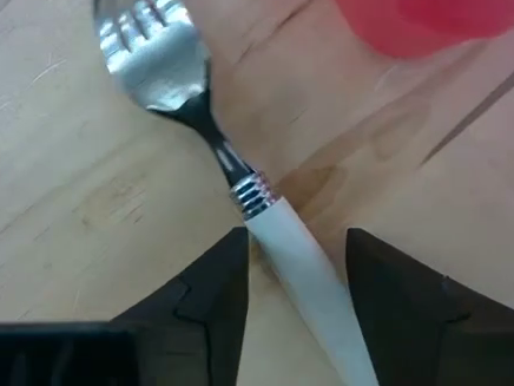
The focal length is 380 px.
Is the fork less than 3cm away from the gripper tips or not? No.
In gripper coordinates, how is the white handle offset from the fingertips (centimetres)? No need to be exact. 0cm to the right, 1cm down, 1cm back.
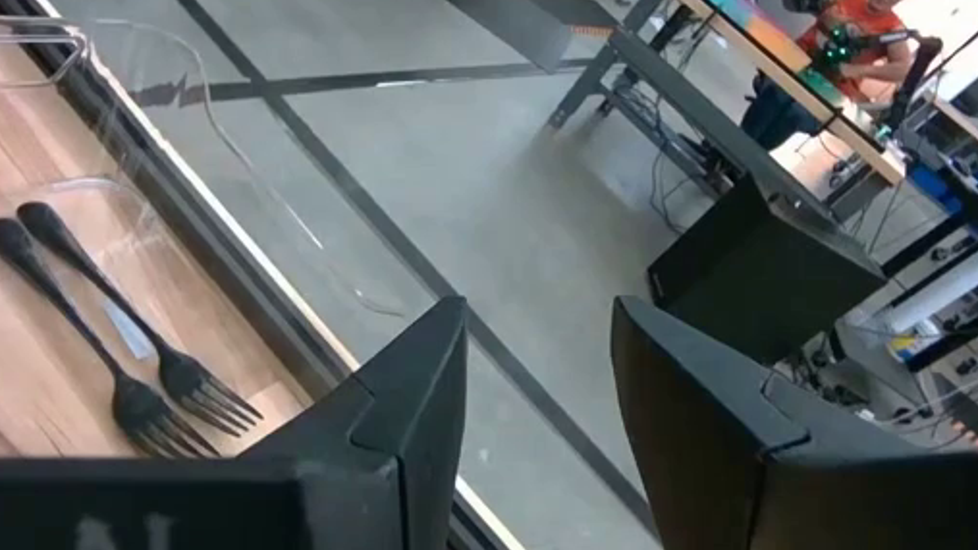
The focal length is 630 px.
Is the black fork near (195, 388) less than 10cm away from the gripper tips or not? No.
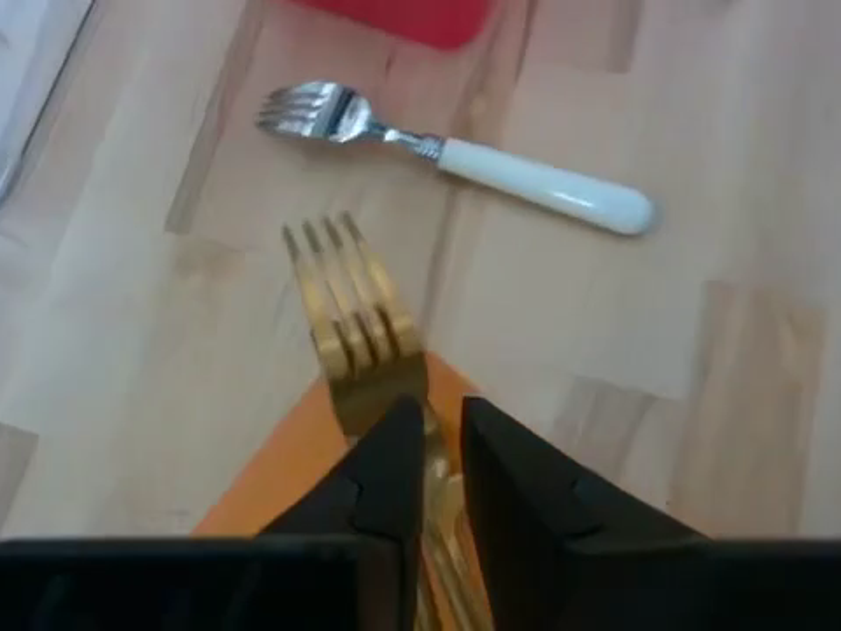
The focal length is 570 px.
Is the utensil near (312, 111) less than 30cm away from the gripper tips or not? Yes.
